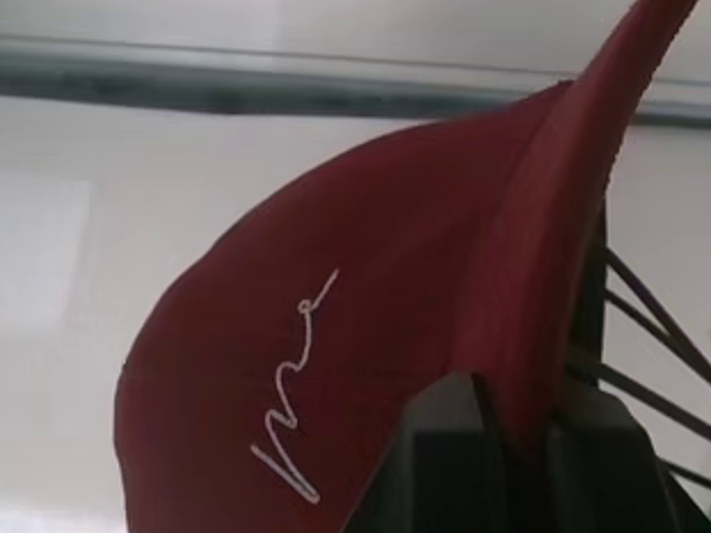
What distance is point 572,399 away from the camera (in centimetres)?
8.4

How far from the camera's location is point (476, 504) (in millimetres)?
70

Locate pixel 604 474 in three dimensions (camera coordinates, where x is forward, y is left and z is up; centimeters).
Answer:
(7.2, -2.1, -1.7)

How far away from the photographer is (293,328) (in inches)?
6.70

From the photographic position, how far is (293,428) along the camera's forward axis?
161 millimetres

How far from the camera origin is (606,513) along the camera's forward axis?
0.225ft

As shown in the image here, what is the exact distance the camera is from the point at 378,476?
77mm

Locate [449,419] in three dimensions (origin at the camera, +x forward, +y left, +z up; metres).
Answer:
(0.080, -0.008, -0.014)

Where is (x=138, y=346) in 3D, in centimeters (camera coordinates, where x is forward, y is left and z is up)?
(19.4, 4.6, -1.7)

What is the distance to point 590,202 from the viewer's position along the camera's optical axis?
9.0 cm

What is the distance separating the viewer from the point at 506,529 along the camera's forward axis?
0.224 ft

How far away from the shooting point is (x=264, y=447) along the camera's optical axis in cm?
16.4
